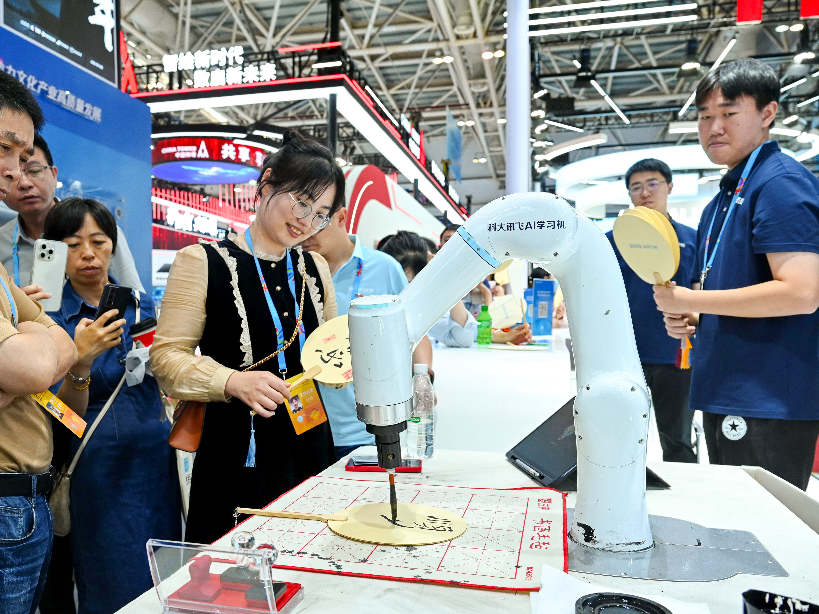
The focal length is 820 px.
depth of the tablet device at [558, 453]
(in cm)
roughly 159 centimeters
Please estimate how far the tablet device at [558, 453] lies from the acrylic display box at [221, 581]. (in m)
roughly 0.78 meters
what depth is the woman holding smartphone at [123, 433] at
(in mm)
roughly 2182 millimeters
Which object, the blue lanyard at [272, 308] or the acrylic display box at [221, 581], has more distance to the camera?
the blue lanyard
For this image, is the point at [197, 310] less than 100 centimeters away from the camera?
no
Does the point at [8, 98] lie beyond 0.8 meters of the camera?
yes
